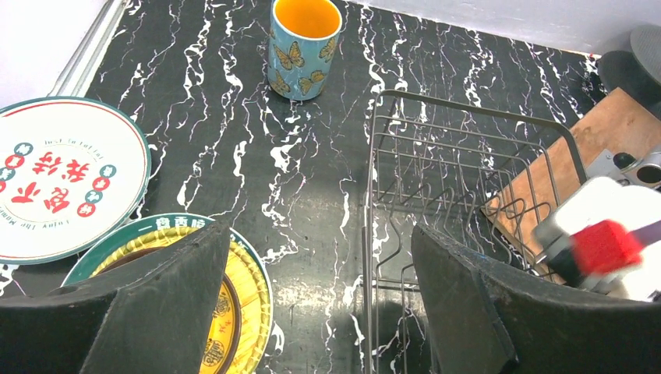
Someone wants to drag the blue butterfly mug @ [306, 19] to the dish rack @ [443, 165]. Do they drag it right or left in the picture?
[A] right
[B] left
[A]
Which way, up or down in the image, would the blue butterfly mug @ [306, 19] have to slide to end up at the dish rack @ [443, 165]?
[A] down
[B] up
[A]
